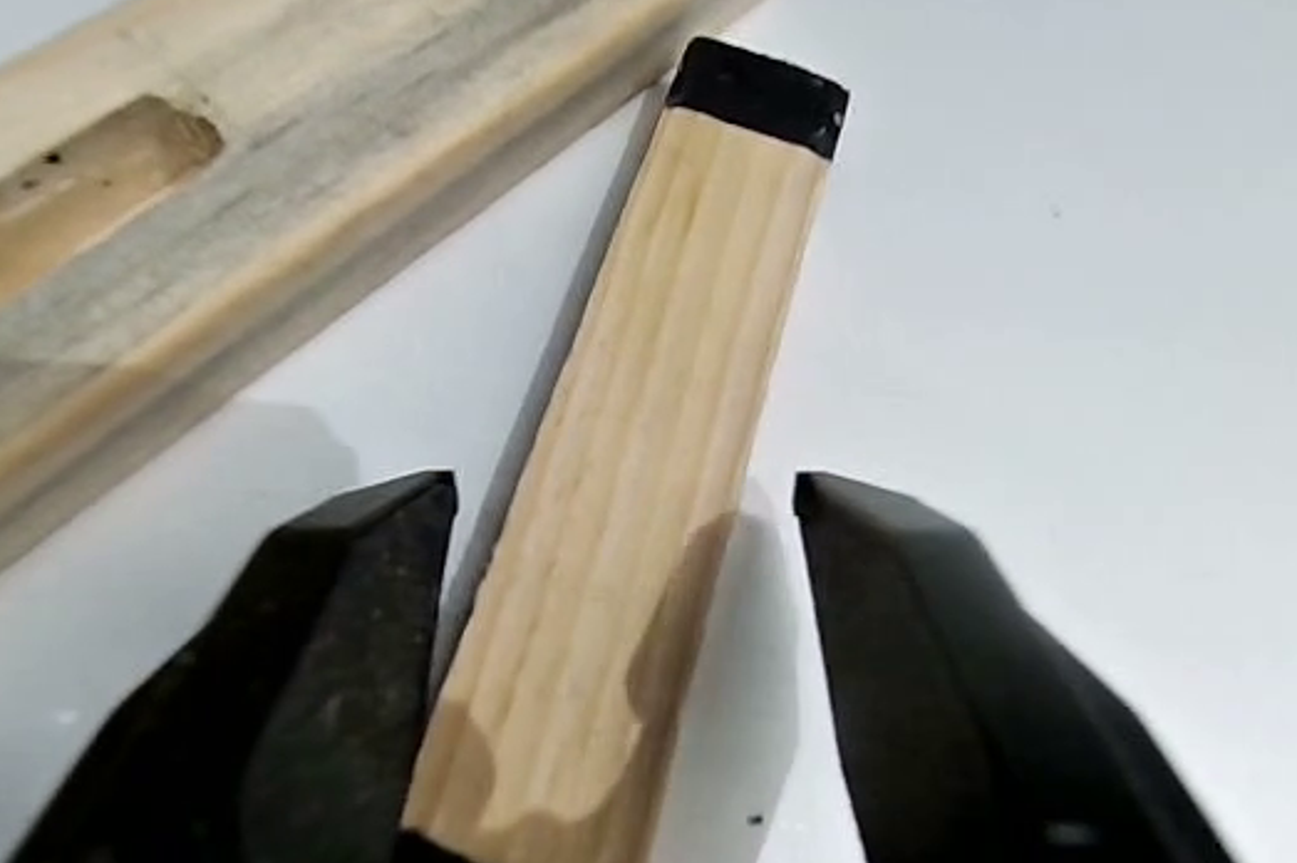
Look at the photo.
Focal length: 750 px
Depth estimate for the black foam-like cap seen at column 725, row 83, please. In cm, please. Tell me briefly.
Answer: Its depth is about 12.5 centimetres.
How much does the black foam-like cap seen at column 725, row 83 measure along its longest side? In cm, please. Tell me briefly.
Answer: My estimate is 2.8 centimetres.
